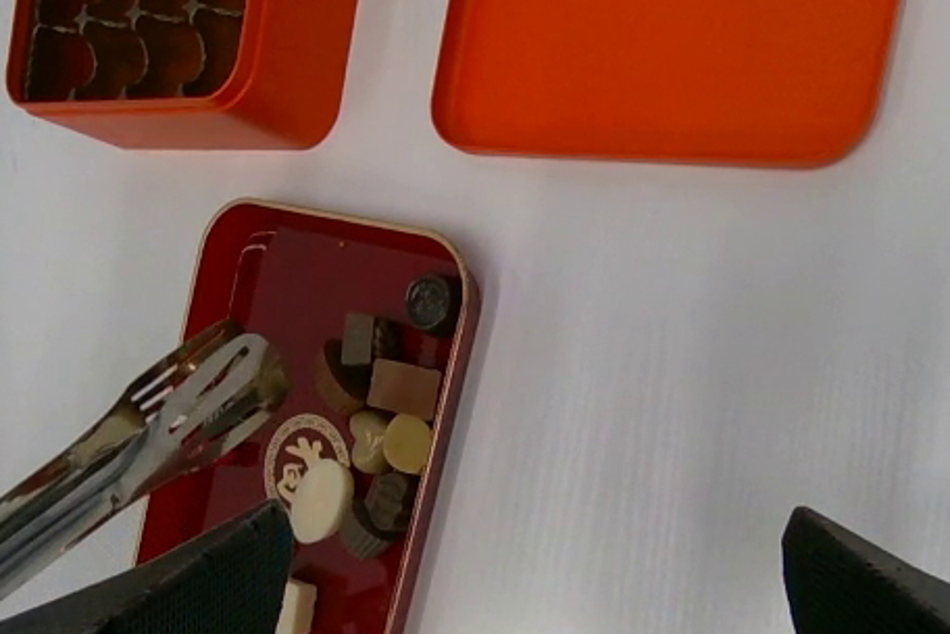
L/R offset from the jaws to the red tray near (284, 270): 12.9 centimetres left
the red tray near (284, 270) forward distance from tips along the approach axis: 23.3 centimetres
